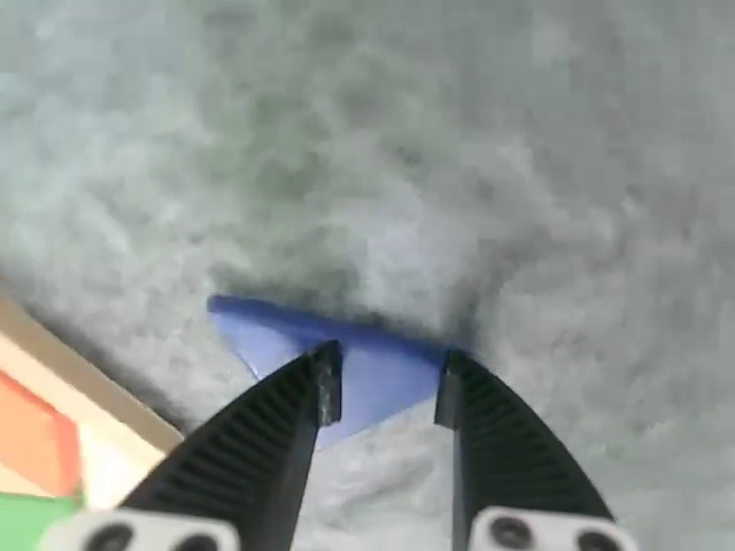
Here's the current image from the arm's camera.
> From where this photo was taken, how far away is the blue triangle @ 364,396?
Around 128 millimeters
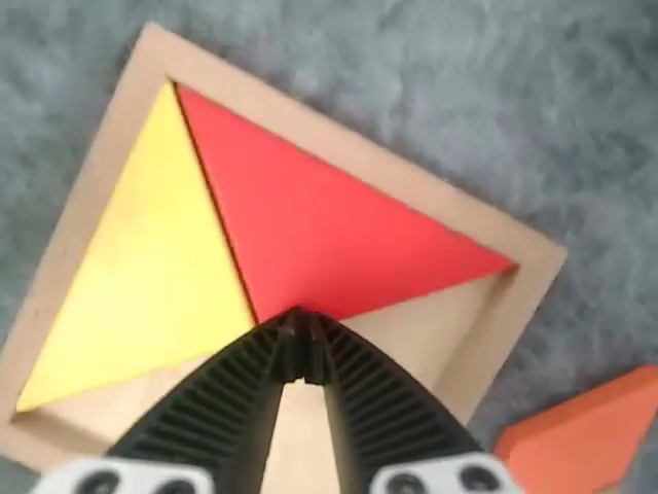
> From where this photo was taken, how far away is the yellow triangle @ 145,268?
Around 124 millimeters
